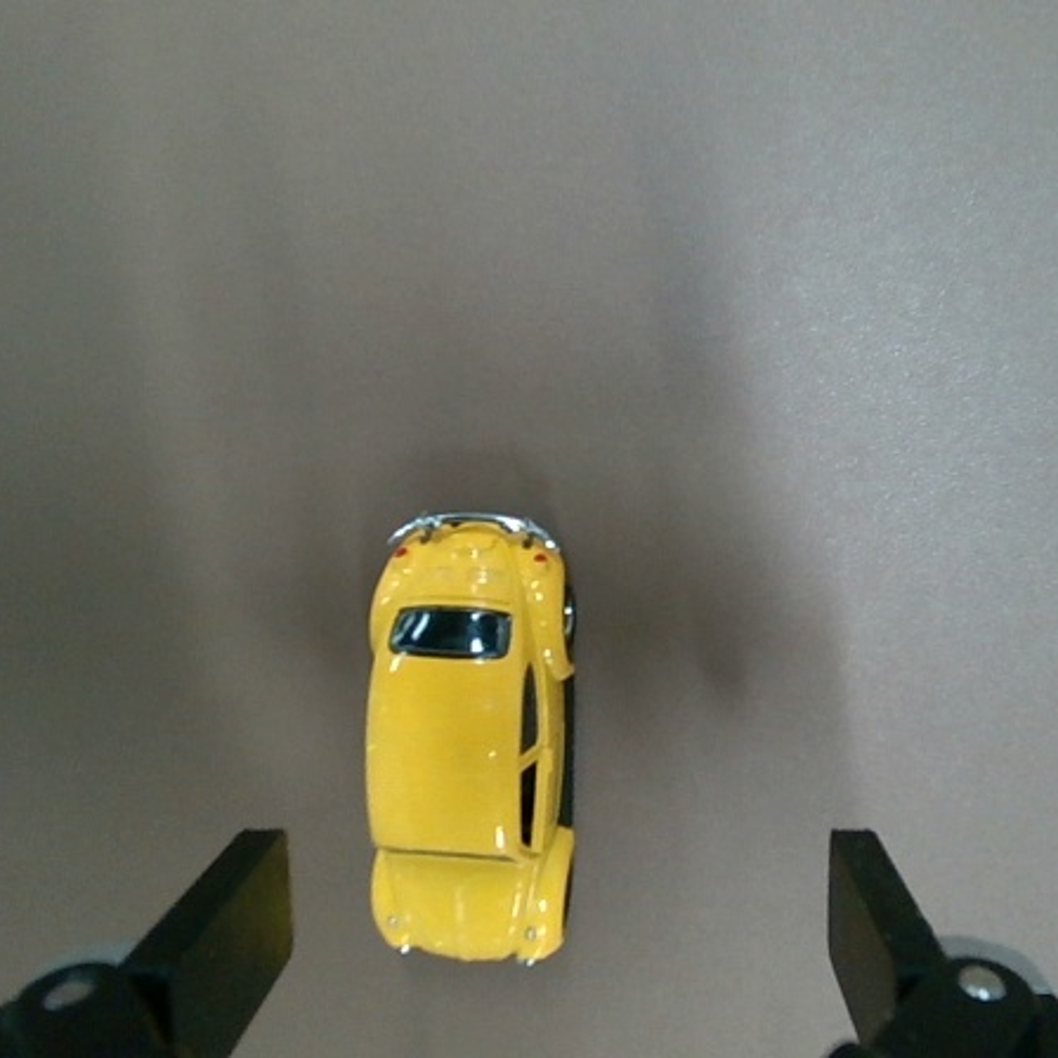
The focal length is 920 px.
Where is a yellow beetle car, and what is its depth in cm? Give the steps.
Position in the image: (473, 610)
Endpoints: (468, 959), (472, 513)
Apparent size = √((472 − 468)² + (959 − 513)²) = 446 px
Physical size ≈ 10.4 cm
Depth = focal length × physical size ÷ apparent size = 920 × 10.4 ÷ 446 = 21.5 cm
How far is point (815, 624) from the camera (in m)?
0.219
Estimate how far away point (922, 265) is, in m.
0.207
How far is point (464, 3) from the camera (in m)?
0.210
